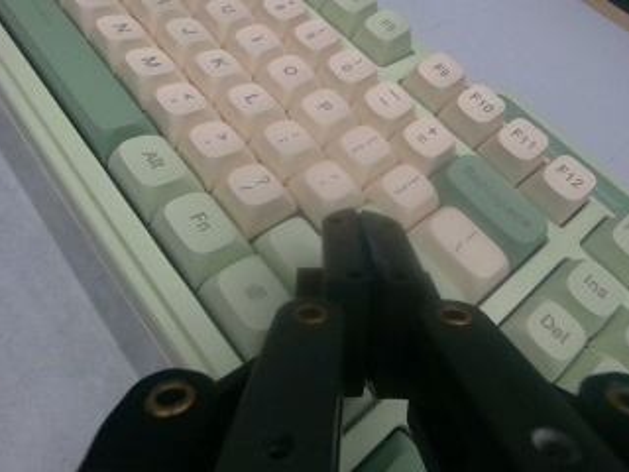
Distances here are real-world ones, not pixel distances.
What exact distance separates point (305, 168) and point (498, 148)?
65 millimetres

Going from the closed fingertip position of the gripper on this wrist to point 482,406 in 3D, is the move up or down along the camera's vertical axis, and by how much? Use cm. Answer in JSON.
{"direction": "down", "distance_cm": 1.8}

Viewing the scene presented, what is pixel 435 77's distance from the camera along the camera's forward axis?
5.85 inches

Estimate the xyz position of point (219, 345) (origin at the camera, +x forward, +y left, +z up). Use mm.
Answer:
(98, 22, -25)

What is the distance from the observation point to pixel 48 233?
12.6cm

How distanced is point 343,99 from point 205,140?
5.0 cm

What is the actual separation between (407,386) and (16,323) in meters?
0.101

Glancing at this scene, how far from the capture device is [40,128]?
0.122 m

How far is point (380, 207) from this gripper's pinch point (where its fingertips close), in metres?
0.020

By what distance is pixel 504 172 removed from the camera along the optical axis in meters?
0.139

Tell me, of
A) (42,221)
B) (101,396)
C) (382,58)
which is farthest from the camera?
(382,58)

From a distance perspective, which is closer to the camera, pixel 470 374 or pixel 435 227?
pixel 470 374

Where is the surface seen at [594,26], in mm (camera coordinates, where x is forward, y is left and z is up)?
(294, -197, 147)

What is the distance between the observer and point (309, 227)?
11.3 centimetres

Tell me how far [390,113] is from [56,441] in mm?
129

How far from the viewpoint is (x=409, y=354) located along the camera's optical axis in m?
0.074

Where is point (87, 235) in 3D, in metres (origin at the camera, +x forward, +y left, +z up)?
(0.118, 0.063, 0.000)

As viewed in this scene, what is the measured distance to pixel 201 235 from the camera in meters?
0.104

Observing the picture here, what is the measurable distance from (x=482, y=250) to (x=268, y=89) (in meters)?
0.085

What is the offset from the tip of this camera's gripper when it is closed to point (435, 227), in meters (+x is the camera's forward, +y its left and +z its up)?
(0.009, -0.024, 0.006)

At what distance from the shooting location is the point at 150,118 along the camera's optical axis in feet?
0.420

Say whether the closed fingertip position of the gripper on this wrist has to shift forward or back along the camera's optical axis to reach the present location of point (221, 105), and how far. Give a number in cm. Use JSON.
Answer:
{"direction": "forward", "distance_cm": 2.2}

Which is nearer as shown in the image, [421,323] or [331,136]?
[421,323]

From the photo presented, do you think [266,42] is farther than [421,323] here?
Yes

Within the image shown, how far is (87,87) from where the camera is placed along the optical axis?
0.123 meters

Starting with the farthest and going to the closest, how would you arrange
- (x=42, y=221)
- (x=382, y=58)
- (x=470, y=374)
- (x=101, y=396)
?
(x=382, y=58) > (x=42, y=221) > (x=101, y=396) > (x=470, y=374)

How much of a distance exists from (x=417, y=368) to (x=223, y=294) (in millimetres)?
48
